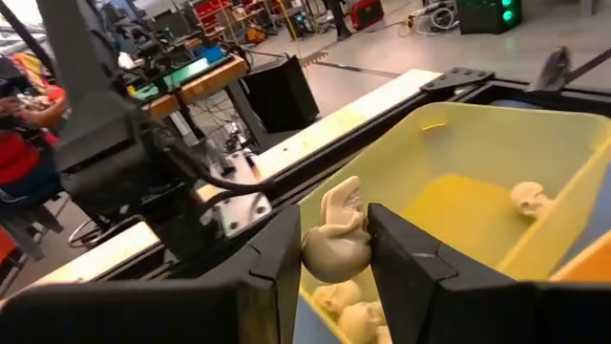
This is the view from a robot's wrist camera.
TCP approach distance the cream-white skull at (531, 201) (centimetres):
8.9
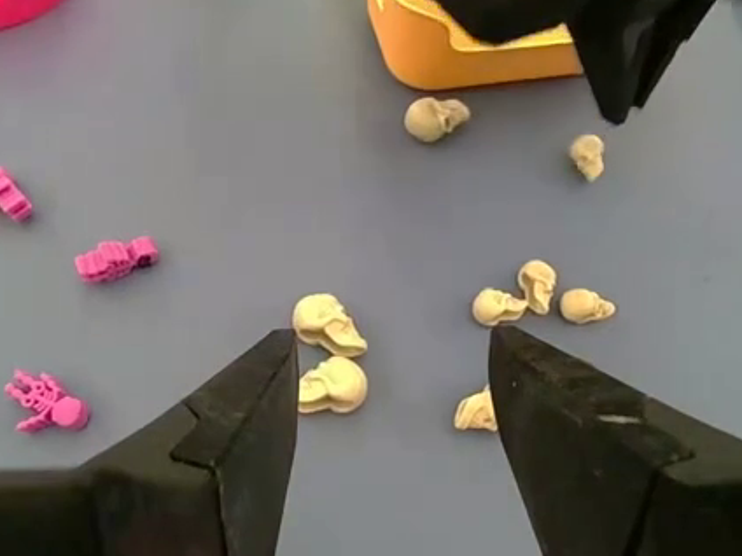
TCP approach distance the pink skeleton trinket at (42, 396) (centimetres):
9.5
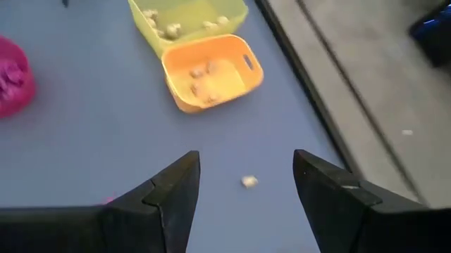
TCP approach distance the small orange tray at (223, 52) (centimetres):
35.3
